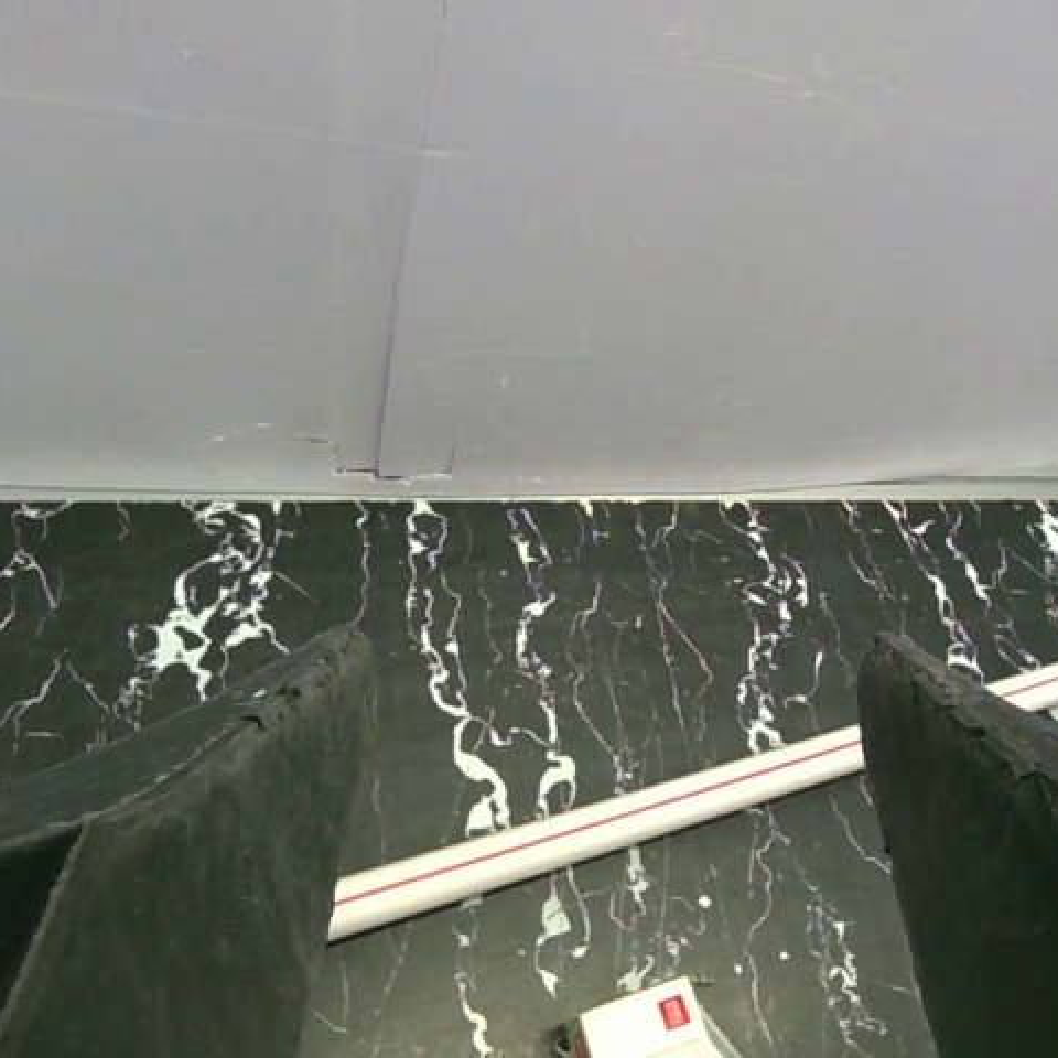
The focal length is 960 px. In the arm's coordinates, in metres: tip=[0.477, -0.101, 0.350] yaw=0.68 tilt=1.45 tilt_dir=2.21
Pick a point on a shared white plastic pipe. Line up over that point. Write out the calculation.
Shared white plastic pipe: pixel (461, 871)
Spot straight below the gripper: (408, 973)
Offset right in the image ≈ 0.018 m
Offset up in the image ≈ 0.043 m
Image right, in the arm's axes = (cos(yaw), sin(yaw)) = (cos(0.68), sin(0.68)) = (0.778, 0.629)
Image up, in the arm's axes = (-sin(yaw), cos(yaw)) = (-0.629, 0.778)
Move = offset right × image right + offset up × image up = 0.018 × (0.778, 0.629) + 0.043 × (-0.629, 0.778) = (-0.013, 0.045) m
New position = tip + move = (0.477, -0.101) + (-0.013, 0.045) = (0.464, -0.056) m
Distance to move = √((-0.013)² + 0.045²) = 0.047 m
Lined up already (within 0.02 m)? 0.047 ≥ 0.02, so no
